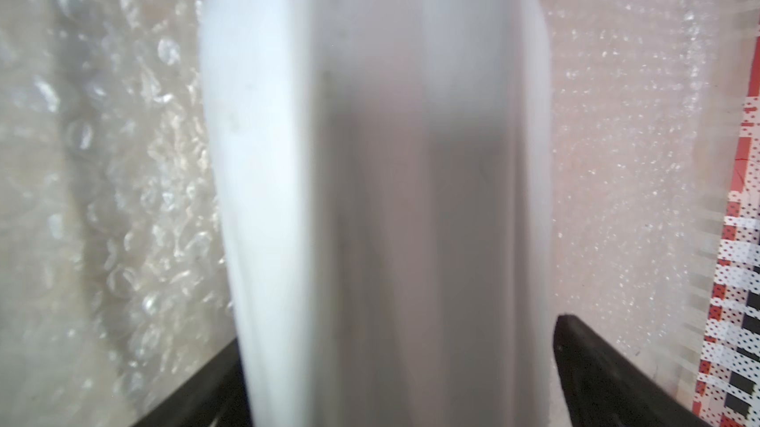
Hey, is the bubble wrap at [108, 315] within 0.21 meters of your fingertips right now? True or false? True
